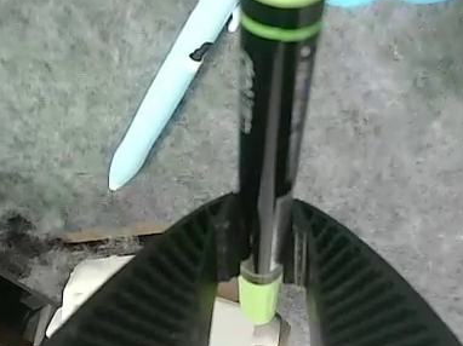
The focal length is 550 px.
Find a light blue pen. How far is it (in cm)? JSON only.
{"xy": [209, 18], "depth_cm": 17.5}
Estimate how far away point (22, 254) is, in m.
0.249
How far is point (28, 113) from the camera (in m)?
0.207
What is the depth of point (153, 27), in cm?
18.3
